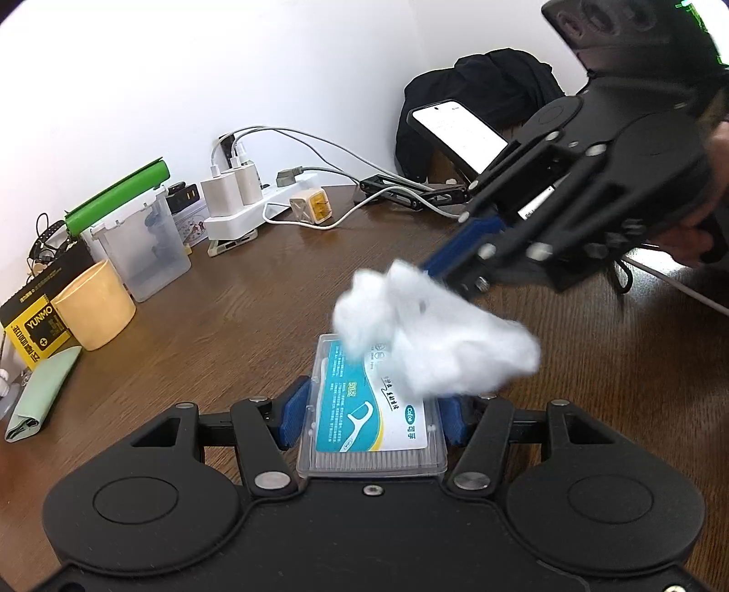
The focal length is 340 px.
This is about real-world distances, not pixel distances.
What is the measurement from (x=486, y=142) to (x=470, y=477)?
10.94 inches

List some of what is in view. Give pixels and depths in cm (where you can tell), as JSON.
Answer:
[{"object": "yellow-black box", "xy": [36, 323]}, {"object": "lit phone", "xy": [460, 132], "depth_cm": 26.2}, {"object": "yellow cup", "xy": [98, 305], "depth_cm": 27.8}, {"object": "green lid", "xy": [118, 197], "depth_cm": 29.9}, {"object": "green pouch", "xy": [41, 396]}]

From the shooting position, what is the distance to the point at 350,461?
0.095m

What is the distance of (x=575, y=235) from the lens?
0.087m

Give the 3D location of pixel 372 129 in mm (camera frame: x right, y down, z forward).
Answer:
(-6, -440, 800)

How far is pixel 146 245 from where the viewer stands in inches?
13.26

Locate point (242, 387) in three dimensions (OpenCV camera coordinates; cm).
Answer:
(-8.1, 5.3, 19.5)

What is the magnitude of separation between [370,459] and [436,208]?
0.882 feet

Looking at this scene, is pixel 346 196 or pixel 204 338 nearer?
pixel 204 338

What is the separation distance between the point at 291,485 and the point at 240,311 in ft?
0.769

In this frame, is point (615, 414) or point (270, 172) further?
point (270, 172)

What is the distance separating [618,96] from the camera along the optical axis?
9.6 cm

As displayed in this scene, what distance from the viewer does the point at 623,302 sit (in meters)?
0.172

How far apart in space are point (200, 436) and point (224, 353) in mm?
154

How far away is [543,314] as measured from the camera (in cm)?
18.5

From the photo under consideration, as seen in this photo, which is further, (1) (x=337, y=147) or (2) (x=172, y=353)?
(1) (x=337, y=147)

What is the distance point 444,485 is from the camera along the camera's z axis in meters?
0.061

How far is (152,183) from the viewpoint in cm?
32.9
